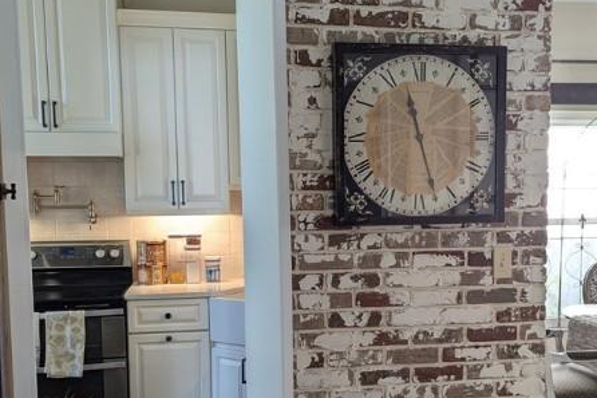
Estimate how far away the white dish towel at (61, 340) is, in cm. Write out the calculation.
Edges: (63, 311), (65, 378)
Actual span ≈ 39.3 cm
Apparent span = √((65 - 63)² + (378 - 311)²) = 67 px
Focal length ≈ 660 px
Distance = focal length × actual span / apparent span = 660 × 39.3 / 67 = 387.1 cm
